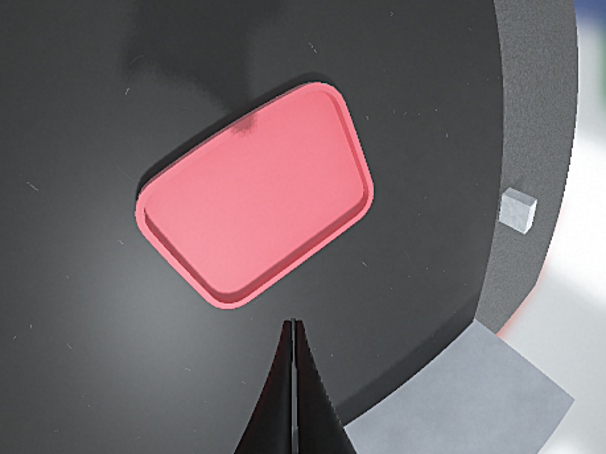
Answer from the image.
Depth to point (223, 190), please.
The depth at point (223, 190) is 0.186 m.
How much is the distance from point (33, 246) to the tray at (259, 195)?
The straight-line distance between point (33, 246) and the tray at (259, 195) is 0.167 m.
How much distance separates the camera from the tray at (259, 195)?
In camera coordinates, the tray at (259, 195) has a depth of 0.200 m.
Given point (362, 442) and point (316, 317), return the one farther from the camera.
Seen from the camera, of point (362, 442) and point (316, 317) the further one is point (362, 442).
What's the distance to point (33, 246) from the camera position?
In camera coordinates, point (33, 246) has a depth of 0.133 m.
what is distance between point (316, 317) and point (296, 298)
A string stretched from point (316, 317) to point (296, 298) would measure 0.041 m.
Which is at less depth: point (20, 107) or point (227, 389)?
In this photo, of point (20, 107) and point (227, 389), the one closer to the camera is point (20, 107).
